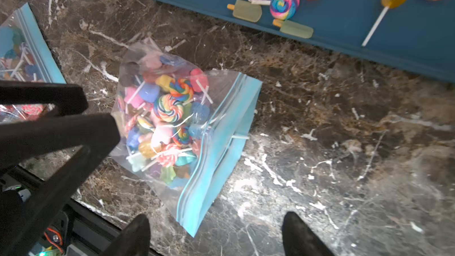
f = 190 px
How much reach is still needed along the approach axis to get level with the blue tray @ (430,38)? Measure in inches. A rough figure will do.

4 in ahead.

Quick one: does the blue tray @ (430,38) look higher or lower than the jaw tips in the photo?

The blue tray @ (430,38) is higher in the photo.

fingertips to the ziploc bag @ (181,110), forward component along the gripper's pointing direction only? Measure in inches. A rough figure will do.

4 in or so.

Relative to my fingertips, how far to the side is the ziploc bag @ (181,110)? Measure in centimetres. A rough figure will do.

It comes to 4 cm left.

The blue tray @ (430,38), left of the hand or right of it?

Right, that's it.

